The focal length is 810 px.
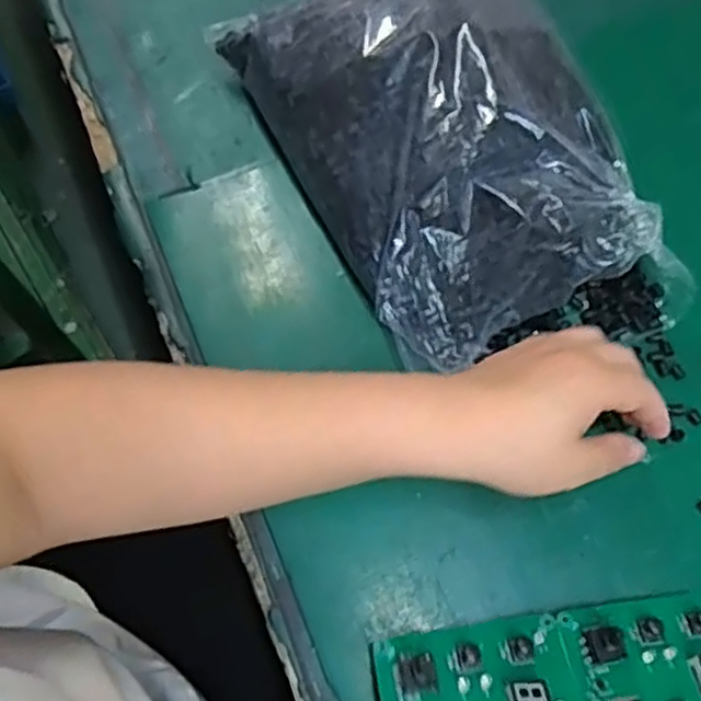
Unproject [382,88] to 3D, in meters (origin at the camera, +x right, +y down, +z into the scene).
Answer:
(0.020, -0.157, 0.494)

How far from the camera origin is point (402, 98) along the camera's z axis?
1.602 ft

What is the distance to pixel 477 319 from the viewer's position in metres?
0.477

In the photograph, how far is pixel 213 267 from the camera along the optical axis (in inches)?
20.48

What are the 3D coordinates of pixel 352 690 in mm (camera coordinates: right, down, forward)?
(1, 186, 434)

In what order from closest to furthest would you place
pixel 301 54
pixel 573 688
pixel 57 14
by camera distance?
pixel 573 688 → pixel 301 54 → pixel 57 14

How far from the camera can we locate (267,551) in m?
0.461

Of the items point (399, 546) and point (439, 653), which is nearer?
point (439, 653)

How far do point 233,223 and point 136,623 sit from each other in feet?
0.877

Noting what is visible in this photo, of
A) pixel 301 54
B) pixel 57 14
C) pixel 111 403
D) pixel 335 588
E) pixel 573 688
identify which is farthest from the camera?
pixel 57 14

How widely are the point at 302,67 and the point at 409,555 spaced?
1.004ft

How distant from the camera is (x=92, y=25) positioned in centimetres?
59.2

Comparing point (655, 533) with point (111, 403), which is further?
point (655, 533)

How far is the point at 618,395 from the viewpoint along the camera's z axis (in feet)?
1.262

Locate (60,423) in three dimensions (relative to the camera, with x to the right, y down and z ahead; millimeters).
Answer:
(-121, 31, 340)

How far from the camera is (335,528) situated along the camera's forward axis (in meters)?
0.462

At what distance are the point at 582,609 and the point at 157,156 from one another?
1.292 ft

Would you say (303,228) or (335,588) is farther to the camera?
(303,228)

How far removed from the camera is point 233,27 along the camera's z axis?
55.0cm

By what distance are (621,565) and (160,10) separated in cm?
48.8

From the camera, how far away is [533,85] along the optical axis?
0.489m

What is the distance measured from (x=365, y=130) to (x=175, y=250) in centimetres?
14.3

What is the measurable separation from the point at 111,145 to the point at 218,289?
0.136 m
